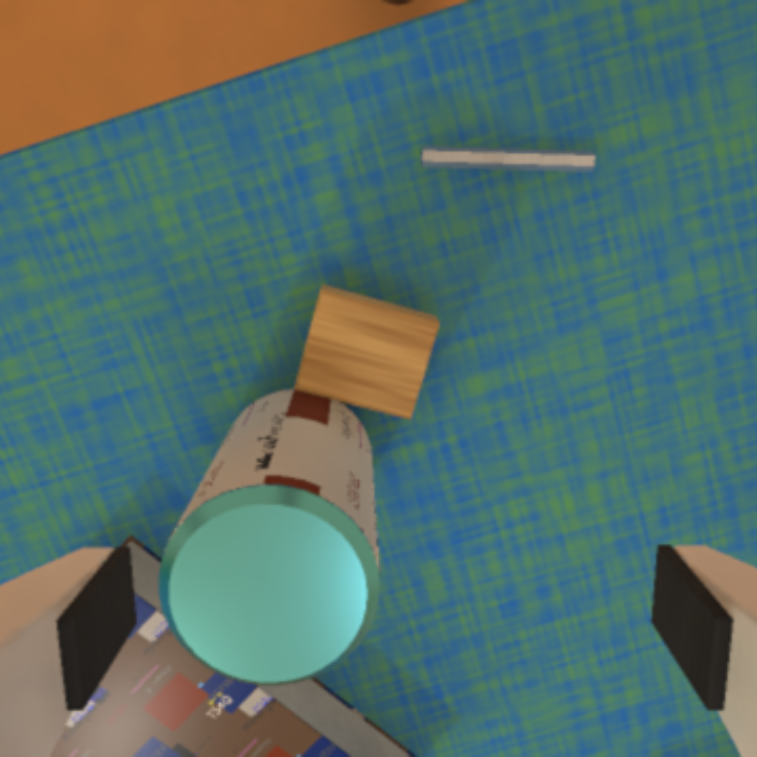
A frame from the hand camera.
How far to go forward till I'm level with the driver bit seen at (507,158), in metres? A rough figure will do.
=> 0.21 metres.
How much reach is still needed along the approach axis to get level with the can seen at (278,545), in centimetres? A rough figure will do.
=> 9 centimetres.
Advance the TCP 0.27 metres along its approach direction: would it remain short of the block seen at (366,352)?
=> Nope.
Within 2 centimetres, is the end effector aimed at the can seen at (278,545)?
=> Nope.
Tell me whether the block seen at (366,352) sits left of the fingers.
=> Yep.
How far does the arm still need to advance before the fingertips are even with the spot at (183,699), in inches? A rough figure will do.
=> 7 inches.
